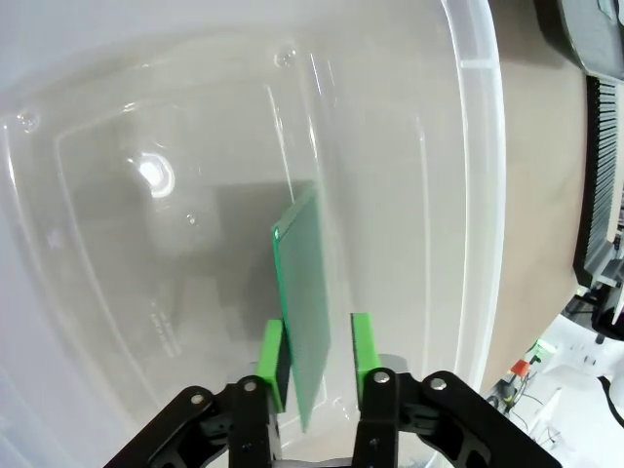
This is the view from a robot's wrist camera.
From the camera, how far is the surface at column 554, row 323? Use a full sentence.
The surface at column 554, row 323 has a depth from the camera of 80.9 centimeters.
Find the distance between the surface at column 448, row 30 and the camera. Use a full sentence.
From the viewpoint of this photo, the surface at column 448, row 30 is 11.3 centimeters away.
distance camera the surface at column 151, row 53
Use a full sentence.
Along the camera's viewing axis, the surface at column 151, row 53 is 13.1 centimeters out.
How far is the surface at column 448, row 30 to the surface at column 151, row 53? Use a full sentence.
The estimated distance from the surface at column 151, row 53 to the surface at column 448, row 30 is 12.8 centimeters.
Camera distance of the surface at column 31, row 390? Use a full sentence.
The distance between the lens and the surface at column 31, row 390 is 13.8 centimeters.
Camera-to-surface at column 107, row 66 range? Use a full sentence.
Looking through the camera, the surface at column 107, row 66 is about 12.2 centimeters away.
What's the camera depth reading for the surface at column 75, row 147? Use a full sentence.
Seen from the camera, the surface at column 75, row 147 lies at a depth of 12.7 centimeters.
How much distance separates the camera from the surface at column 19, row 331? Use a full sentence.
In camera coordinates, the surface at column 19, row 331 has a depth of 13.0 centimeters.
